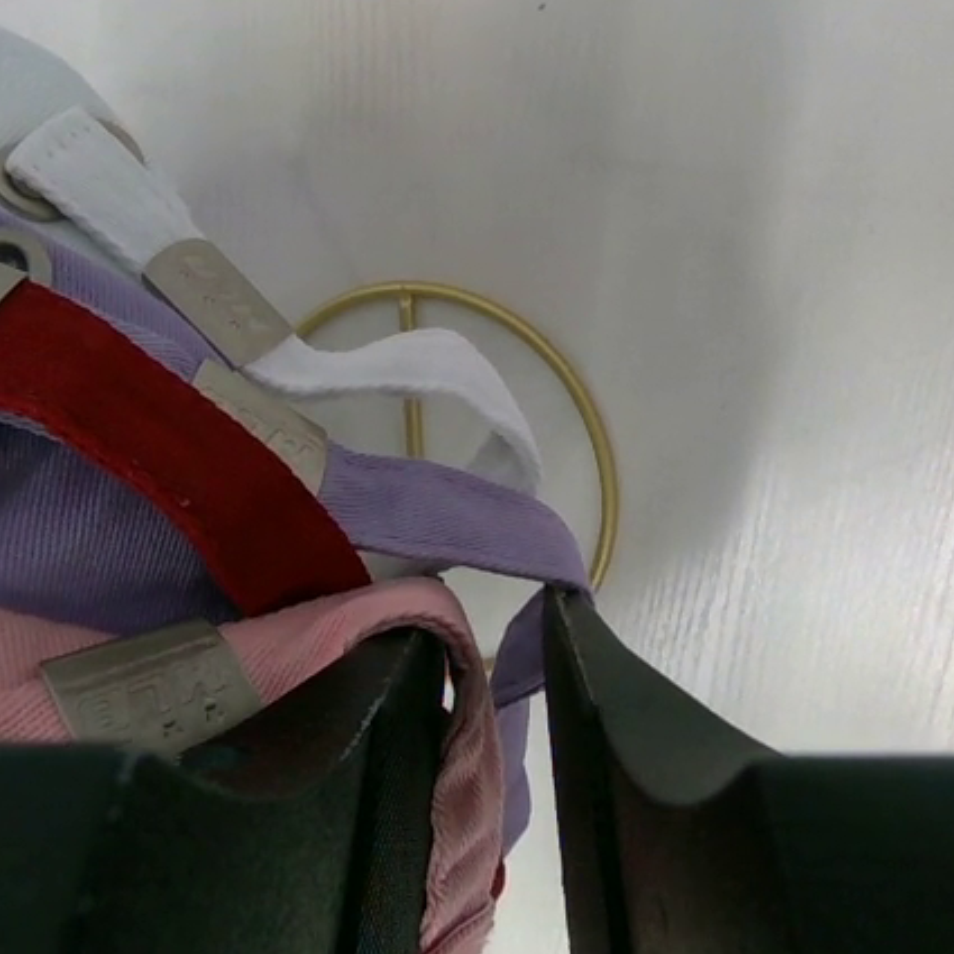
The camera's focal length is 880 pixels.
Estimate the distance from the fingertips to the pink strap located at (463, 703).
2.3 cm
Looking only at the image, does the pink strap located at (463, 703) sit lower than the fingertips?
yes
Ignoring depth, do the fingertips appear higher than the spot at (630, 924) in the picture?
yes
